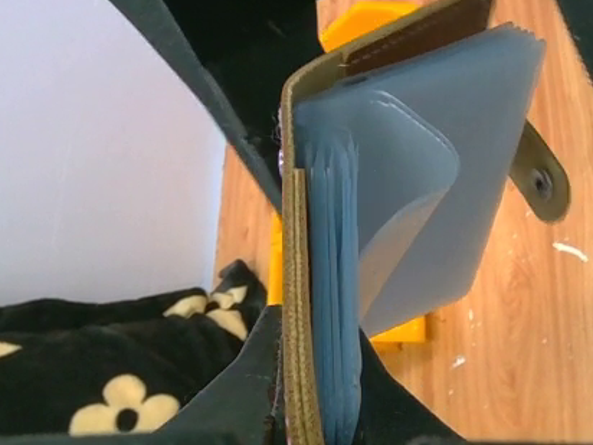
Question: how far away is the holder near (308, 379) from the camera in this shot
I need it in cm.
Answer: Roughly 8.4 cm.

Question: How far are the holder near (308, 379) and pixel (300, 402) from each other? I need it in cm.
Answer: Just about 0.3 cm.

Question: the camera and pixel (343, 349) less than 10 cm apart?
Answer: Yes

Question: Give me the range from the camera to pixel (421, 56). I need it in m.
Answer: I'd estimate 0.136 m.

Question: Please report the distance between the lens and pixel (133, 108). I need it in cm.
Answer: 99.2 cm, roughly.

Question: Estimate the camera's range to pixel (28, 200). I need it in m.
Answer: Somewhere near 0.854 m.

